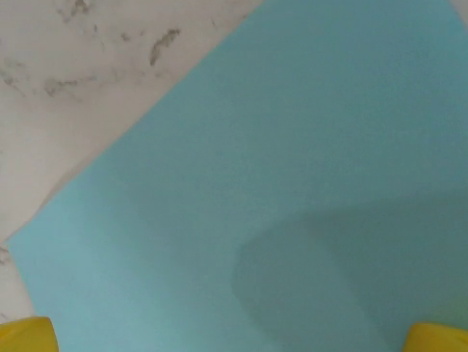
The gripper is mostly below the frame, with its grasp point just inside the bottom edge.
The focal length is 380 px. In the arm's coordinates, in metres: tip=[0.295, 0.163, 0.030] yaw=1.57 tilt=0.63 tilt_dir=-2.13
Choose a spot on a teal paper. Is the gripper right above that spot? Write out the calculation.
Teal paper: at (325, 192)
Where the gripper would land: (270, 309)
Offset right in the image ≈ 0.015 m
Offset up in the image ≈ 0.035 m
Image right, in the arm's axes = (cos(yaw), sin(yaw)) = (cos(1.57), sin(1.57)) = (0.001, 1.000)
Image up, in the arm's axes = (-sin(yaw), cos(yaw)) = (-1.000, 0.001)
Move = offset right × image right + offset up × image up = 0.015 × (0.001, 1.000) + 0.035 × (-1.000, 0.001) = (-0.035, 0.015) m
New position = tip + move = (0.295, 0.163) + (-0.035, 0.015) = (0.260, 0.178) m
Distance to move = √((-0.035)² + 0.015²) = 0.038 m
Lined up (within 0.02 m)? 0.038 ≥ 0.02, so no
